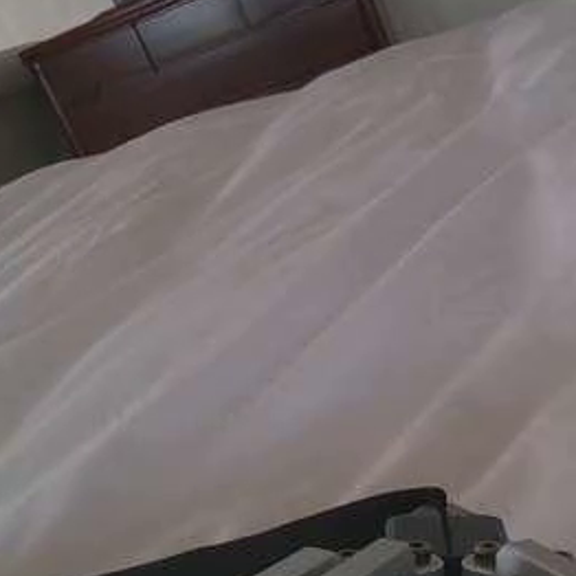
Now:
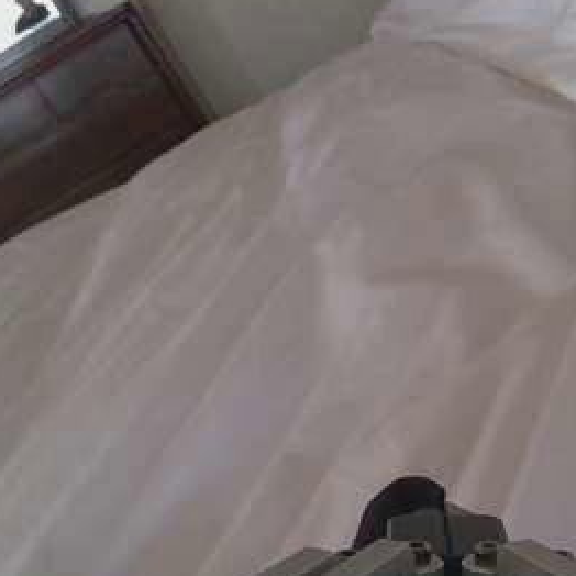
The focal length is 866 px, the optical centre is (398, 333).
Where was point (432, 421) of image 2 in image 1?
out of view
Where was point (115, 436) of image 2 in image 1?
[239, 326]
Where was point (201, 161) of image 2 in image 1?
[390, 69]
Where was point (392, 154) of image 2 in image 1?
out of view
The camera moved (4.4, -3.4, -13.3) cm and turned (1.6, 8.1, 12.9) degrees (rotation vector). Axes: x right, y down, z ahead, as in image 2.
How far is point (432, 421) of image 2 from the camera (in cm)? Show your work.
Match in image 1: out of view, so can't triangulate
Estimated depth: about 41.0 cm
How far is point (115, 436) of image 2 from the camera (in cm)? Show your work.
Match in image 1: (239, 326)
Lens distortion: small
Without the rotation = (239, 326) rotated by (-1.6, -8.1, -12.9) degrees = (114, 401)
Parallax in y = 401 - 436 = -35 px
Pixels from centre = 401 - 333 = 68 px
Depth = (focal length * move down - pixels from centre * move ahead) / parallax = (866 * (-3.4) - 68 * (-13.3)) / (-35) = (-2944.4 - (-904.4)) / (-35) = -2040 / (-35) = 58.3 cm
